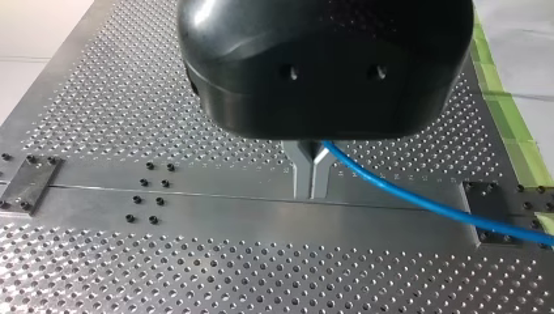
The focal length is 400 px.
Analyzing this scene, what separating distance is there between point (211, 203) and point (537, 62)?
69.4cm

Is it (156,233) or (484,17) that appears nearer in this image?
(156,233)

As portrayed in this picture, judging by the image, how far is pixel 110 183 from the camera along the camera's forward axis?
554 mm

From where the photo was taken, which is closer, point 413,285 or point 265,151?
point 413,285

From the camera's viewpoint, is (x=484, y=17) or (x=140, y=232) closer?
(x=140, y=232)

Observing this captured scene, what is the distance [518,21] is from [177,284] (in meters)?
0.894

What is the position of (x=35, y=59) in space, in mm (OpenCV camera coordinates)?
(-472, -211, 764)

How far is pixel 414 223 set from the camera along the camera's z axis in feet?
1.715

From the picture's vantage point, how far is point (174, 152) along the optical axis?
23.42 inches

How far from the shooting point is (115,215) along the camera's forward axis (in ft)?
1.710

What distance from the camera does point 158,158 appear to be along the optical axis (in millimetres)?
587

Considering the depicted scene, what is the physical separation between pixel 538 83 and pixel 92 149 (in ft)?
2.547

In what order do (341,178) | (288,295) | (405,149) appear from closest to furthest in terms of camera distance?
(288,295) → (341,178) → (405,149)

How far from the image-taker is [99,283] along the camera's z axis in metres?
0.460

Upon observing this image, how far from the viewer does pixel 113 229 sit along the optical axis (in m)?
0.507

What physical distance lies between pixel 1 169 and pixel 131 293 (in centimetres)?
29.1

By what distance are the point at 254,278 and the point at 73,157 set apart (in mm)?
330

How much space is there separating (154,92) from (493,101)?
582 millimetres

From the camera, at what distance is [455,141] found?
62.1 centimetres

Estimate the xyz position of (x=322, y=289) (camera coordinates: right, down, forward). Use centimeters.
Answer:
(4.7, 13.9, 46.1)

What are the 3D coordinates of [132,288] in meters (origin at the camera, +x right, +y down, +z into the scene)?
(-0.171, 0.136, 0.457)

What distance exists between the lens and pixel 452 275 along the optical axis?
18.76 inches

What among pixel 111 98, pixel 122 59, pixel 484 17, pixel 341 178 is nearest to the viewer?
pixel 341 178
